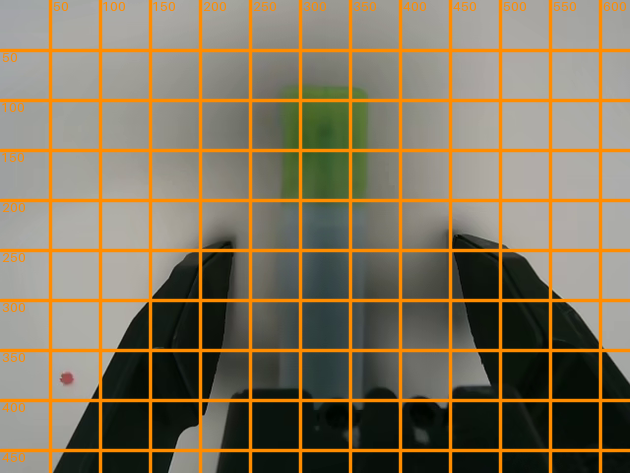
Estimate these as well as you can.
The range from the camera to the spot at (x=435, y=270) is 12.4 cm.
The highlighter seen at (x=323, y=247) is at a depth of 11.9 cm.
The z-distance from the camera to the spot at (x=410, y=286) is 12.4 cm.
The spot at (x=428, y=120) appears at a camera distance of 12.4 cm.
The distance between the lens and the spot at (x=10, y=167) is 12.9 cm.
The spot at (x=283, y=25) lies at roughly 12.6 cm from the camera.
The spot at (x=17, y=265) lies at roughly 12.9 cm from the camera.
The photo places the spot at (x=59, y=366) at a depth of 12.8 cm.
